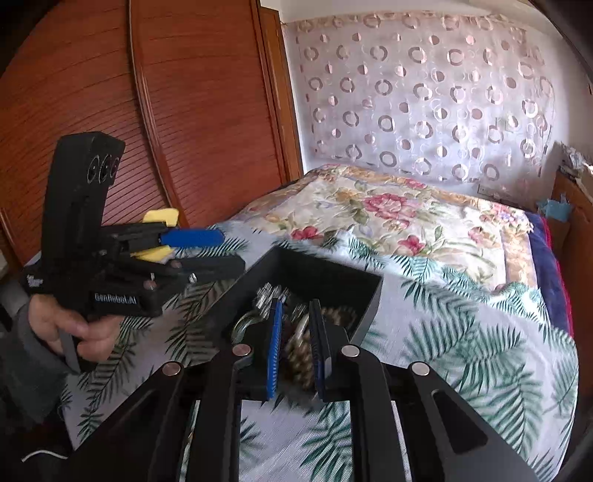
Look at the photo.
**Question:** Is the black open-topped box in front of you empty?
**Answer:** No, it has metallic items inside.

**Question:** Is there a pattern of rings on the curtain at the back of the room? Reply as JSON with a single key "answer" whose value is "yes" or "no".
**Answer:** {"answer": "yes"}

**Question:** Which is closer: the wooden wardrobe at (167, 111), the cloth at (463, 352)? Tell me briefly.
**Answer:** The cloth sits closer.

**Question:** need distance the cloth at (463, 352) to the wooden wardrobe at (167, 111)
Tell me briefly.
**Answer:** 106.2 cm or so.

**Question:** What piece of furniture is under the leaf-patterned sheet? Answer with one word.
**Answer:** bed

